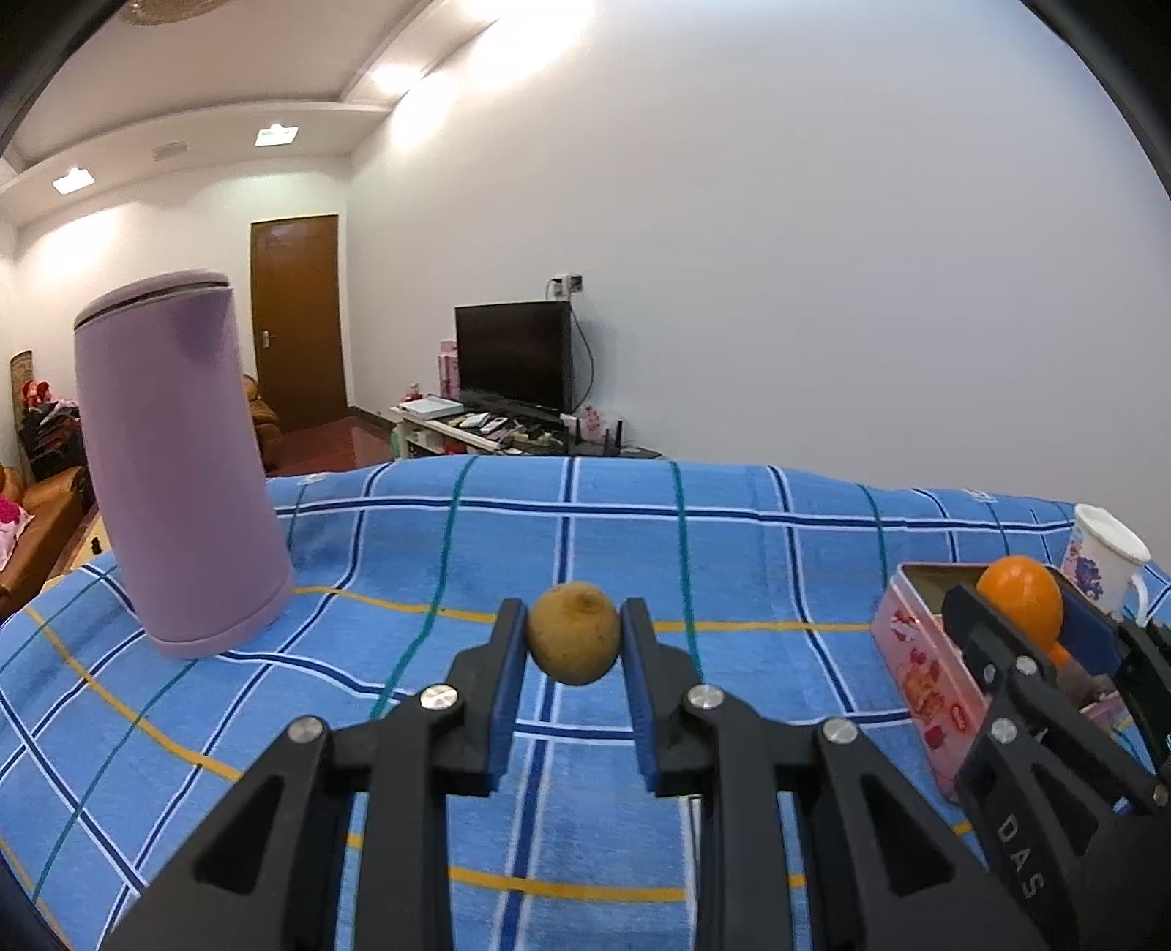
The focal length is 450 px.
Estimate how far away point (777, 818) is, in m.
0.048
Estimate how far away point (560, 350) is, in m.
1.626
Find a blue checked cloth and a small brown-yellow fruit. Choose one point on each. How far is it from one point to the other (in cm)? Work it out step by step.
Blue checked cloth: at (571, 856), depth ≈ 12.8 cm
Small brown-yellow fruit: at (575, 635), depth ≈ 10.5 cm
Offset across the image ≈ 10.0 cm
Depth offset = 12.8 − 10.5 = 2.3 cm
Straight-line distance = √(offset across the image² + depth offset²) = √(10.0² + 2.3²) = 10.3 cm
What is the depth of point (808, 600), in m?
0.265
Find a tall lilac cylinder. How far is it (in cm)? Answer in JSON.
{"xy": [192, 526], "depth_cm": 19.2}
